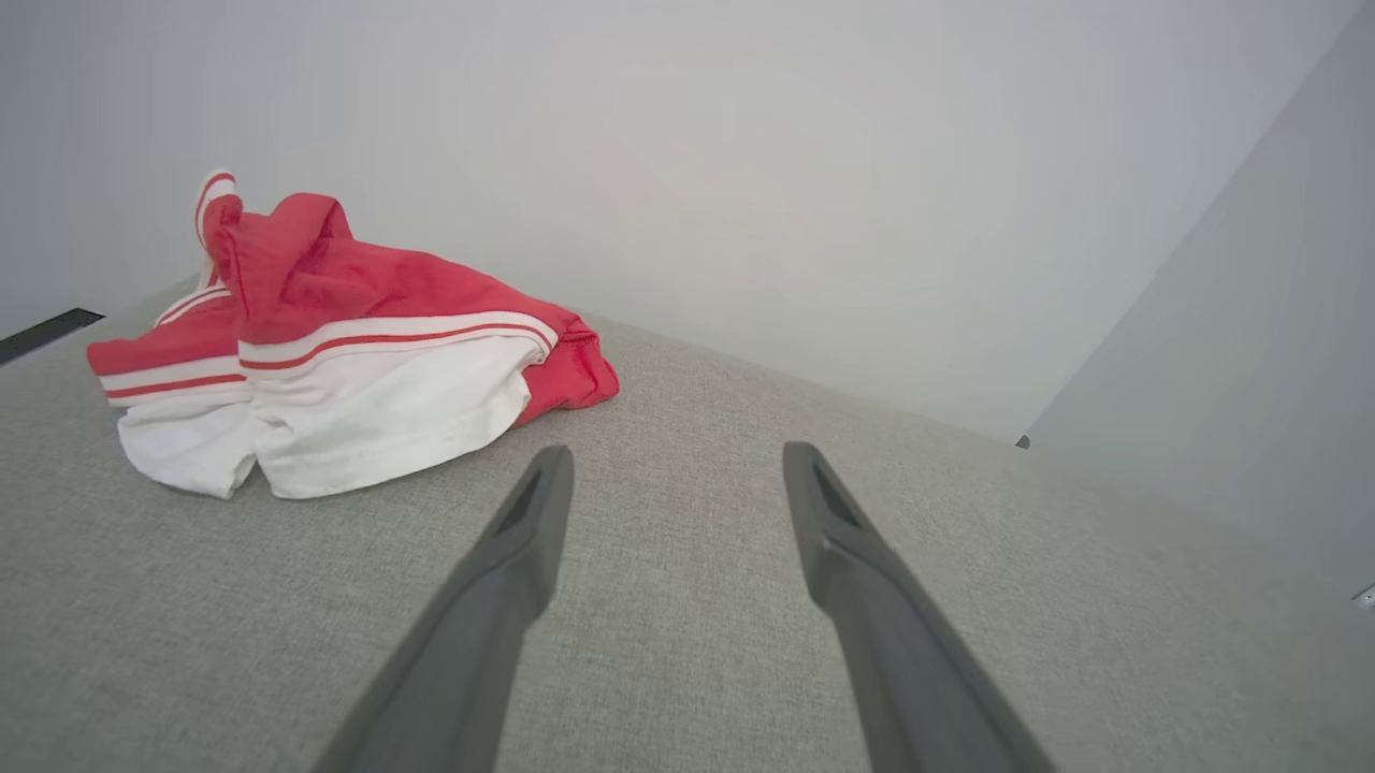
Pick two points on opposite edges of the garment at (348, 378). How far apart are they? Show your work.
True size ≈ 13.4 cm
Endpoints: (291, 499), (409, 251)
Apparent size = sqrt((409 - 291)^2 + (499 - 251)^2) = 275 px
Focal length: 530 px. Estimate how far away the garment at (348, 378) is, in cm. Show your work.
Depth = focal length * true size / apparent size = 530 * 13.4 / 275 = 25.8 cm
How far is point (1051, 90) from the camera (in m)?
0.512
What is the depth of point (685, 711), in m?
0.195
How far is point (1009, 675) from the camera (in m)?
0.243
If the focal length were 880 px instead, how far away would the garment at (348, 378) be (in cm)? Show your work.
Depth = focal length * true size / apparent size = 880 * 13.4 / 275 = 42.9 cm
